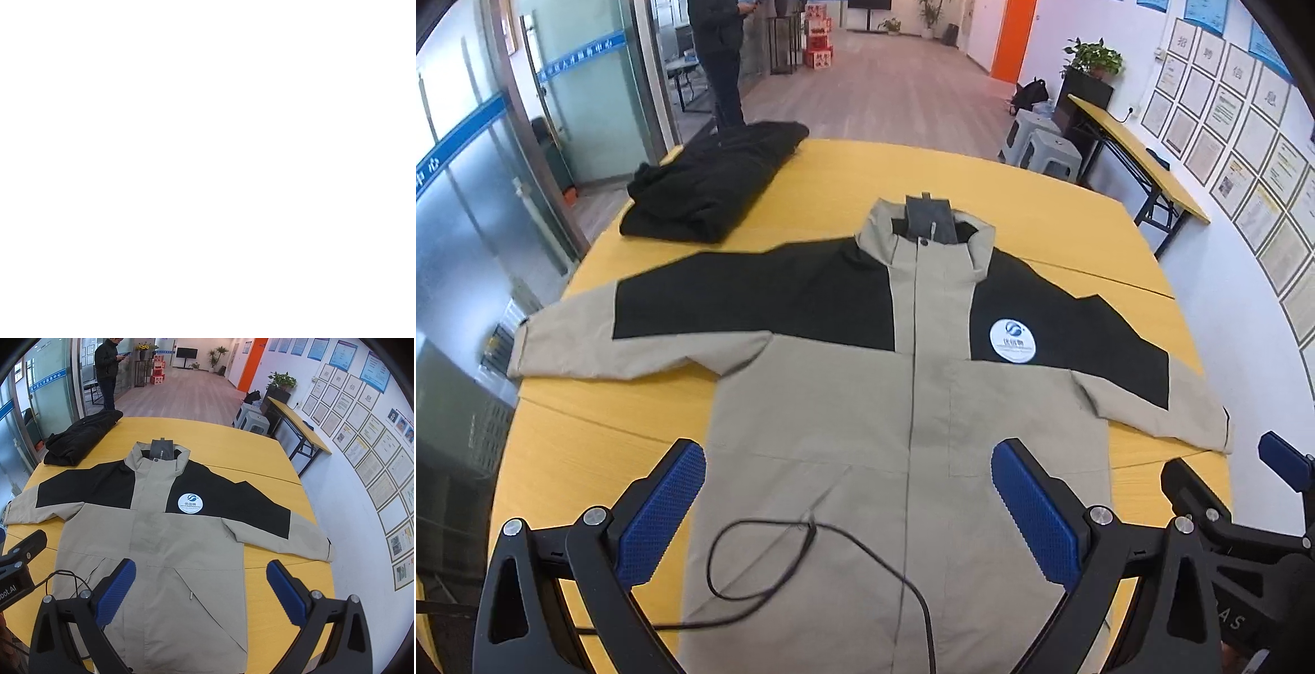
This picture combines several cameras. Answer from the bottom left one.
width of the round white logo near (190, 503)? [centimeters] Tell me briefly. About 7.7 cm, judging by the image.
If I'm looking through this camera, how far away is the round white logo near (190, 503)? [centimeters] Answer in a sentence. The camera is 47.0 cm from the round white logo near (190, 503).
